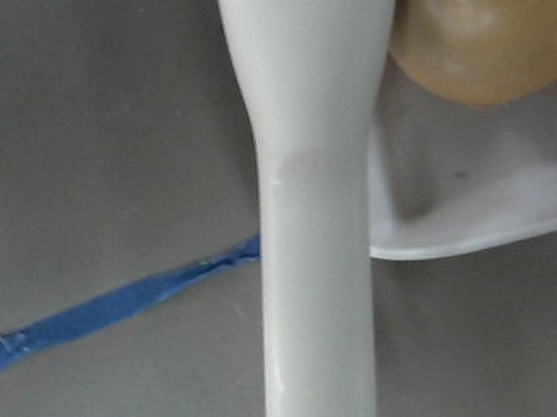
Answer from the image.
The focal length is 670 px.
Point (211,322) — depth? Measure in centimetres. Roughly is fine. 21 centimetres
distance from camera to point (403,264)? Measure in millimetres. 207 millimetres
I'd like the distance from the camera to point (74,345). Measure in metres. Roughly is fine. 0.20 metres
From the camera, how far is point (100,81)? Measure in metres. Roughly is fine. 0.19 metres
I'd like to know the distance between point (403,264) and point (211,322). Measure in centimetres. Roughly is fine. 6 centimetres
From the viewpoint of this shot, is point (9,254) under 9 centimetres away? no
